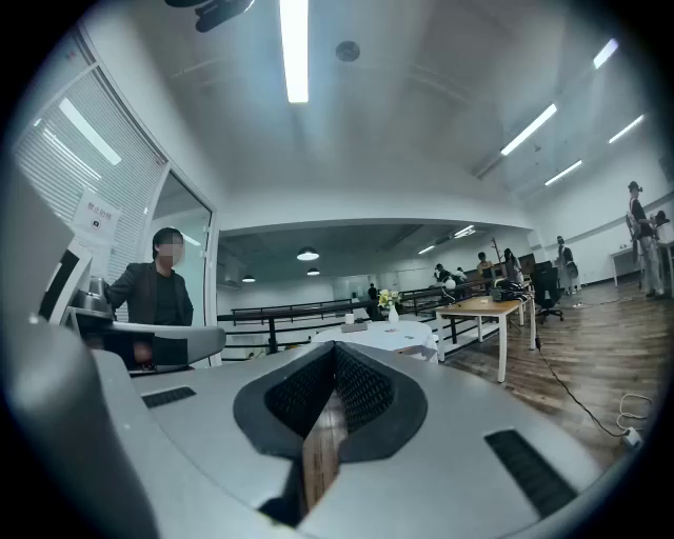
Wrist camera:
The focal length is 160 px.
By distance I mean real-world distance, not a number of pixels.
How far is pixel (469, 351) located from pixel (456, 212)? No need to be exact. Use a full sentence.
In the real scene, pixel (469, 351) and pixel (456, 212) are separated by 2.4 metres, point to point.

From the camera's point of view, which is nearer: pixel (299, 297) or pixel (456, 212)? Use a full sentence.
Looking at pixel (299, 297) and pixel (456, 212), what sits nearer the lens is pixel (456, 212).

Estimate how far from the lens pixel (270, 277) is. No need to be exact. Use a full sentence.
Pixel (270, 277) sits 6.3 metres from the camera.

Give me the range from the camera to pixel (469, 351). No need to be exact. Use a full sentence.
The photo places pixel (469, 351) at a depth of 1.8 metres.

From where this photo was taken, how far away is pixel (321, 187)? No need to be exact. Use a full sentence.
The range from the camera to pixel (321, 187) is 2.3 metres.

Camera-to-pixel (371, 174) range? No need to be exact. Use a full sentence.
The photo places pixel (371, 174) at a depth of 2.4 metres.

